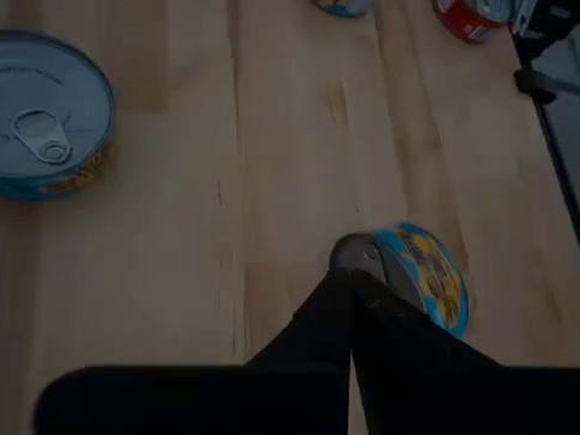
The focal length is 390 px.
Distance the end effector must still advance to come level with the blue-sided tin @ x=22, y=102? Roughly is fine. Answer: Approx. 4 inches
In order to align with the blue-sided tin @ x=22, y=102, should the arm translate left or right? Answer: Left
